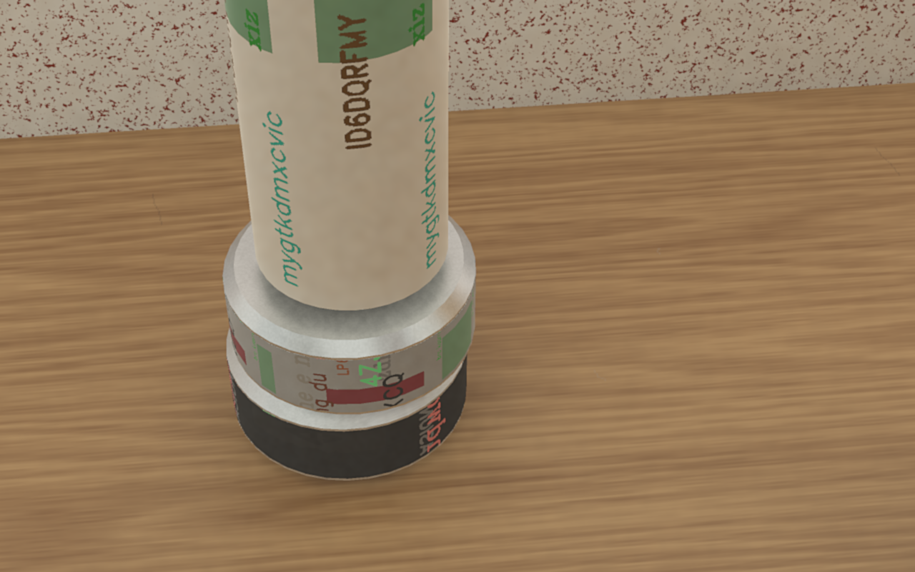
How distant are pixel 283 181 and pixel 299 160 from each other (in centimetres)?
1.2

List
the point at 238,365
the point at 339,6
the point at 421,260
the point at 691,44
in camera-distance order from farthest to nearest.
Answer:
the point at 691,44 > the point at 238,365 > the point at 421,260 > the point at 339,6

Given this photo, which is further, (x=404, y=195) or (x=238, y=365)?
(x=238, y=365)

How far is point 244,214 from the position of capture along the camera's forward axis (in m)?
0.615

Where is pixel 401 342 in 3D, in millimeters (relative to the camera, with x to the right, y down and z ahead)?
(-18, 18, 468)

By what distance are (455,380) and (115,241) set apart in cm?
17.5

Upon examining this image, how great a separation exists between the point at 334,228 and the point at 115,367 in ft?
0.494

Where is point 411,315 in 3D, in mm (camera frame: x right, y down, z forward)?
(-15, 10, 473)

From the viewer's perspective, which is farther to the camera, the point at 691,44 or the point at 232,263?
the point at 691,44

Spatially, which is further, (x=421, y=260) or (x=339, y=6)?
(x=421, y=260)

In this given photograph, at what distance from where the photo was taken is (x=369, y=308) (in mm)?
467

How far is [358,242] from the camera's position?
44.7 centimetres

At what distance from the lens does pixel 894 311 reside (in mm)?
575

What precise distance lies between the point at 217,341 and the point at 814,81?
304 mm

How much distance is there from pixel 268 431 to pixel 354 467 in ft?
0.104

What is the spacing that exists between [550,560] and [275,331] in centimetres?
11.9

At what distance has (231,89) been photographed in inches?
25.45

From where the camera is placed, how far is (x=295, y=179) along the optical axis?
1.419 feet

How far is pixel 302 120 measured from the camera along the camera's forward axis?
1.365ft

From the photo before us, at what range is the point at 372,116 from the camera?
416 mm

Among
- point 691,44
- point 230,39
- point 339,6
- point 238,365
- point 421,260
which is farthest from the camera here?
point 691,44

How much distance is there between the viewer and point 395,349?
46.8 centimetres

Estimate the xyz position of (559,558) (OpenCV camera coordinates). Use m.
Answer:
(0.034, 0.091, 0.490)
